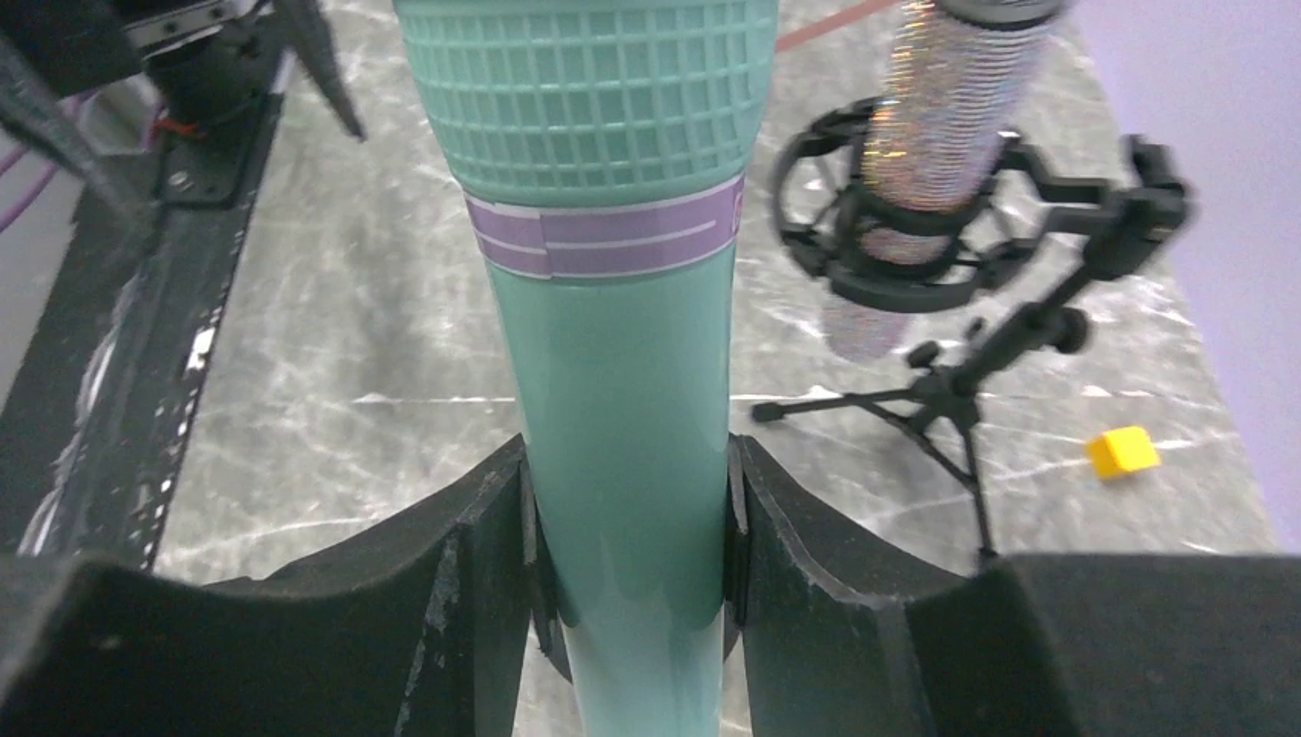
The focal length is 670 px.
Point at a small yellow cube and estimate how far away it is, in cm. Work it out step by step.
Pixel: (1125, 450)
Edges: (1113, 430), (1131, 477)
Size in pixels = sqrt((1131 - 1113)^2 + (477 - 430)^2) = 50 px
True size: about 3.1 cm
Distance from the camera = focal length * true size / size in pixels = 670 * 3.1 / 50 = 41.5 cm
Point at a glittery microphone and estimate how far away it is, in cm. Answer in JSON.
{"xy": [939, 138], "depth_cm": 19.6}
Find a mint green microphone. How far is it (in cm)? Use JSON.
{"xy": [622, 369], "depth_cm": 8.8}
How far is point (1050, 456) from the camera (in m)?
0.443
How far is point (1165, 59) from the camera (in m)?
0.524
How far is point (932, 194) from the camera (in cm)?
21.4
